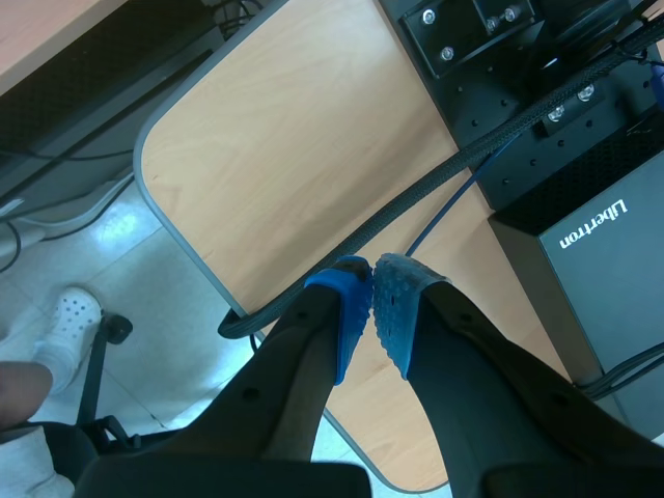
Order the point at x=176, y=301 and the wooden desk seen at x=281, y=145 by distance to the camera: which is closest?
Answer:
the wooden desk seen at x=281, y=145
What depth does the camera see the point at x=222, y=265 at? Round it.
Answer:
35 centimetres
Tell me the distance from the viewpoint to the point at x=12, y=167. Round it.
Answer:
48 centimetres
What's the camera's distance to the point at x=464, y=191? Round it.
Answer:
37 centimetres
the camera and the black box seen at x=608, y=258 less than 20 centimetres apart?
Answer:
no
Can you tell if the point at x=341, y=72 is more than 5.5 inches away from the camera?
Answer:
yes
